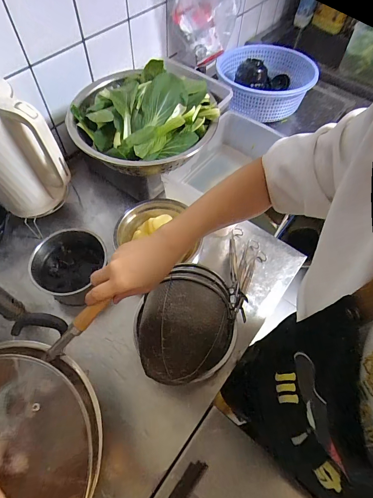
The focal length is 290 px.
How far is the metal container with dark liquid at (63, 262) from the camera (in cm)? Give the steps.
Edges: (92, 232), (56, 300)
Actual span ≈ 16.8 cm
Span in the image = √((92 - 56)² + (300 - 232)²) = 77 px
Distance from the camera = focal length × actual span / span in the image = 290 × 16.8 / 77 = 63.3 cm
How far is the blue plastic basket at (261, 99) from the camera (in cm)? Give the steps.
Edges: (216, 73), (319, 73)
Actual span ≈ 32.6 cm
Span in the image = 319 - 216 = 103 px
Distance from the camera = focal length × actual span / span in the image = 290 × 32.6 / 103 = 91.8 cm
